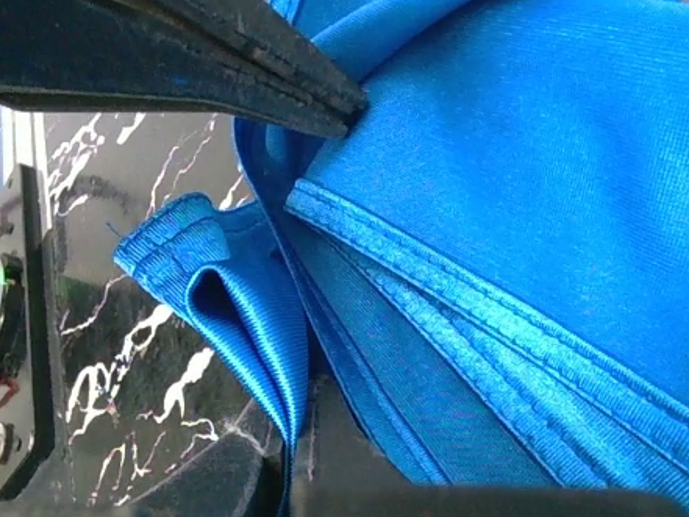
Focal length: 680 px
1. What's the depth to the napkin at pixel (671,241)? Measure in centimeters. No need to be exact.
10 centimeters
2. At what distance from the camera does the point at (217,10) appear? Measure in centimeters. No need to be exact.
12 centimeters
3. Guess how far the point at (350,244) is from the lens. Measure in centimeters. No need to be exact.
14 centimeters
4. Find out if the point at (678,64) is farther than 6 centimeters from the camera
yes
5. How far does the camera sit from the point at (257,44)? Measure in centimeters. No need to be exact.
12 centimeters
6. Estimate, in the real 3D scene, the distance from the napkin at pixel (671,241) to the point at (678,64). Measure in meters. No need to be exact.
0.03 meters
